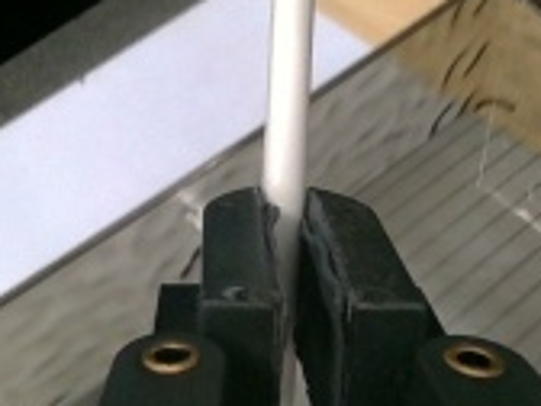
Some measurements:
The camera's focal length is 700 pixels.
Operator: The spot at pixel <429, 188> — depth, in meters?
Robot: Close to 0.307 m.
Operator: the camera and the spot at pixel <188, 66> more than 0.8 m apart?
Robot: Nope
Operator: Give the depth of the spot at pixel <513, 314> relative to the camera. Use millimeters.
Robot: It's about 271 mm away.
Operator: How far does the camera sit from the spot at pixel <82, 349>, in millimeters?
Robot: Its depth is about 251 mm.
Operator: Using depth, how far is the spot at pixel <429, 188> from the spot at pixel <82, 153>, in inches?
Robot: Around 6.6 in, point to point.
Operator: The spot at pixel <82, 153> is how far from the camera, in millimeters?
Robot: 343 mm from the camera.
